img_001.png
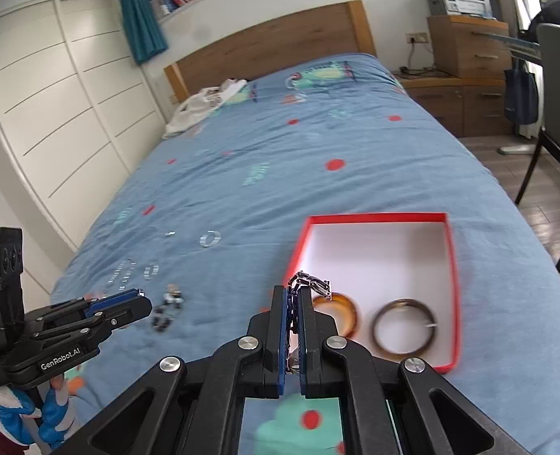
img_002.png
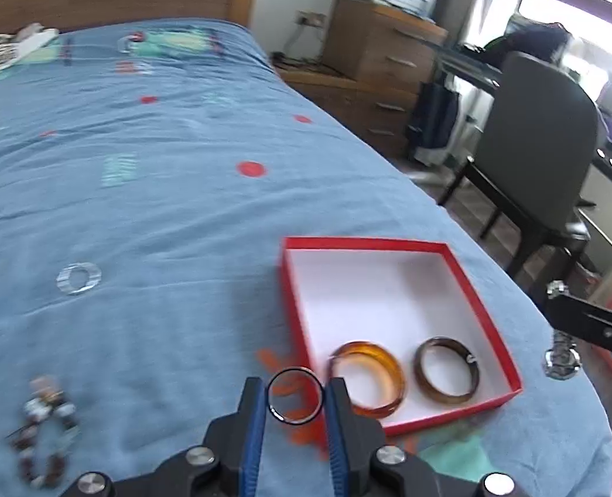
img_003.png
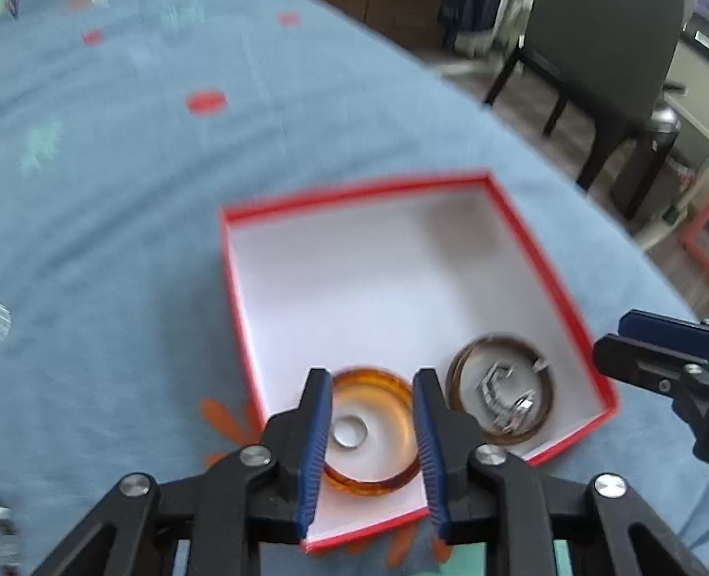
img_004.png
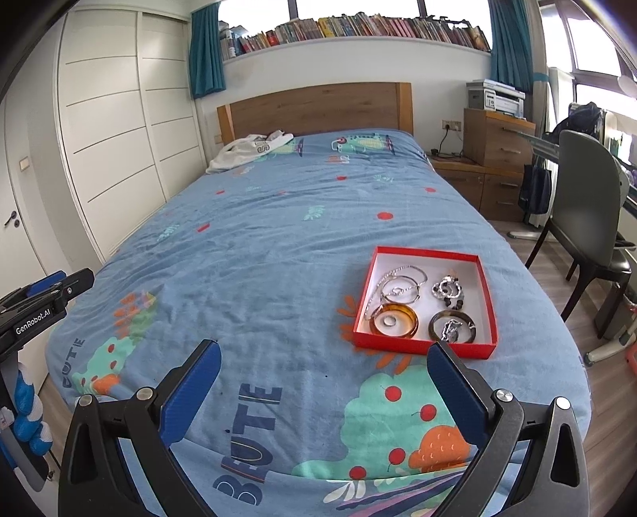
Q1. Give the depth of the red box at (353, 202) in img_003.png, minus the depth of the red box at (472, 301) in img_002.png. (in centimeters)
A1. -8.6 centimeters.

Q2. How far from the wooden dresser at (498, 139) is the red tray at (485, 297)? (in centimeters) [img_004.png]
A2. Around 160.9 centimeters.

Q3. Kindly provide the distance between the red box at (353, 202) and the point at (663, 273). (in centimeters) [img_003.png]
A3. Around 127.4 centimeters.

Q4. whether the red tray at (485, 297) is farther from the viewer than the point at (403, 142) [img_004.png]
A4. No.

